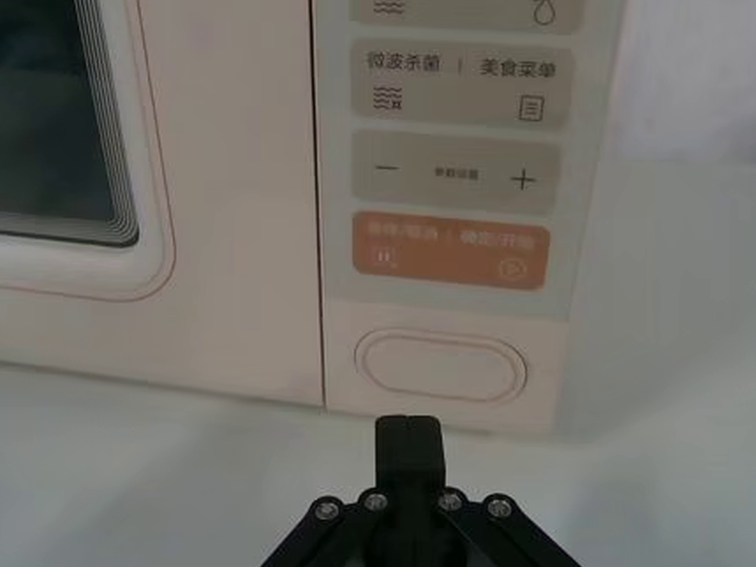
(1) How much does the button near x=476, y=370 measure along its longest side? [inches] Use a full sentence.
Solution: Measured end to end, the button near x=476, y=370 is approximately 2.2 inches.
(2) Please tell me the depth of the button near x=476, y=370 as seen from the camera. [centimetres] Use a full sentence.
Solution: The camera is separated from the button near x=476, y=370 by 23.0 centimetres.
